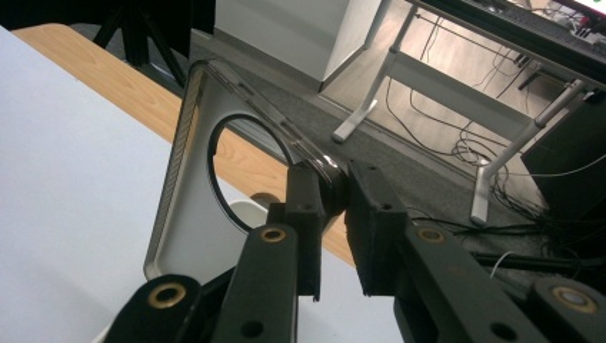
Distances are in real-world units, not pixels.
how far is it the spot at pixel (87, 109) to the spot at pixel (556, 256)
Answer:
Measured point to point, the spot at pixel (87, 109) and the spot at pixel (556, 256) are 181.0 centimetres apart.
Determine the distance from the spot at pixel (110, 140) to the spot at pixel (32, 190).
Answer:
The spot at pixel (110, 140) and the spot at pixel (32, 190) are 10.3 centimetres apart.
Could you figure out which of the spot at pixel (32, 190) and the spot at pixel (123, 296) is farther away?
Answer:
Depth comparison of the spot at pixel (32, 190) and the spot at pixel (123, 296): the farther is the spot at pixel (32, 190).
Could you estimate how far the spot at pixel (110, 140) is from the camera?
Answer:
Along the camera's viewing axis, the spot at pixel (110, 140) is 40.9 centimetres out.
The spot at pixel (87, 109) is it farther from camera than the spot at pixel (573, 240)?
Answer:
no
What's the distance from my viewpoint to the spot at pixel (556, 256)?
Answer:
From the look of it, the spot at pixel (556, 256) is 139.9 centimetres from the camera.
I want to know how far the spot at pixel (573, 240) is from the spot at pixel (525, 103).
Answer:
From the spot at pixel (573, 240) to the spot at pixel (525, 103) it is 159.9 centimetres.
